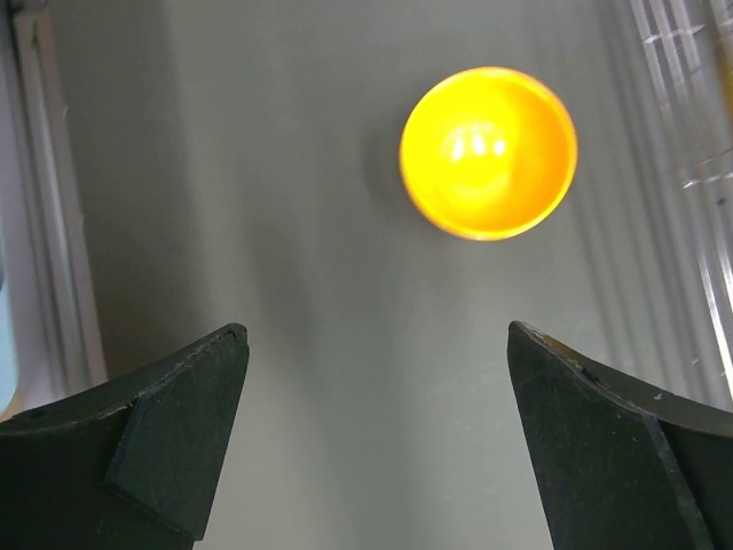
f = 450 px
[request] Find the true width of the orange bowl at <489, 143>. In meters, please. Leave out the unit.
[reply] 0.112
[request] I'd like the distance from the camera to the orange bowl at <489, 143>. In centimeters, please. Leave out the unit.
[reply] 32.2
